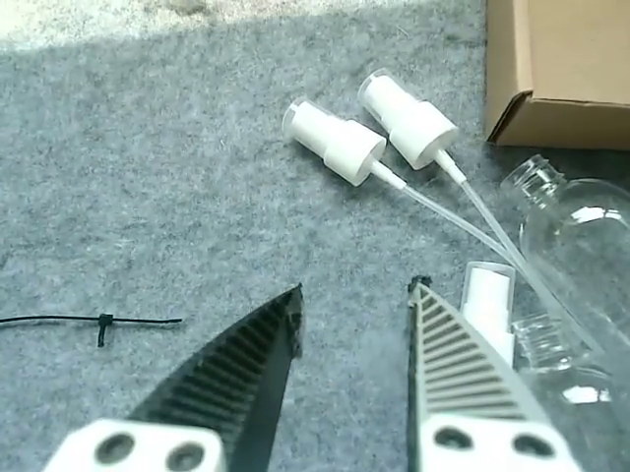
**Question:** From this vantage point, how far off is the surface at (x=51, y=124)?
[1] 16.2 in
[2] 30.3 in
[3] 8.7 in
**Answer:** 3

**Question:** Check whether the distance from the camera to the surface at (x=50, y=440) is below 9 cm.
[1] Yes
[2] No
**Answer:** 2

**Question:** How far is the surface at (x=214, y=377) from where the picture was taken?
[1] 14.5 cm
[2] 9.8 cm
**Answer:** 2

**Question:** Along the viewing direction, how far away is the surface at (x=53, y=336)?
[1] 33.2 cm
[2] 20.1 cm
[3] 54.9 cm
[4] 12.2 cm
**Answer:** 2

